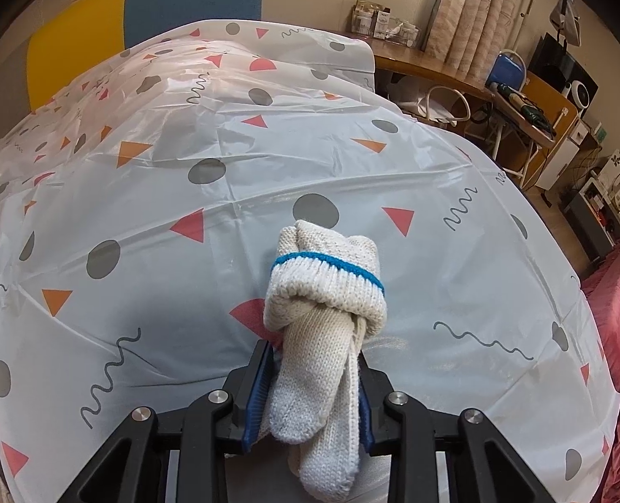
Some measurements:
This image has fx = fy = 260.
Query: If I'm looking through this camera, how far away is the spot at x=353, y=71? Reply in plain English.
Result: From the viewpoint of this photo, the spot at x=353, y=71 is 42.9 cm away.
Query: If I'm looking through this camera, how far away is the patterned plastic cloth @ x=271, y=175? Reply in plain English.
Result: From the viewpoint of this photo, the patterned plastic cloth @ x=271, y=175 is 19.1 cm away.
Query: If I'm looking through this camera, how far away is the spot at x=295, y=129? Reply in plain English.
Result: From the viewpoint of this photo, the spot at x=295, y=129 is 23.5 cm away.
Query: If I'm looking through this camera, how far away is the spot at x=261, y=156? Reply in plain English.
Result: From the viewpoint of this photo, the spot at x=261, y=156 is 20.3 cm away.
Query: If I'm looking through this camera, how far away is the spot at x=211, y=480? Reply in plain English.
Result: From the viewpoint of this photo, the spot at x=211, y=480 is 3.8 cm away.
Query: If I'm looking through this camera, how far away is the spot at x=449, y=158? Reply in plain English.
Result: From the viewpoint of this photo, the spot at x=449, y=158 is 24.2 cm away.
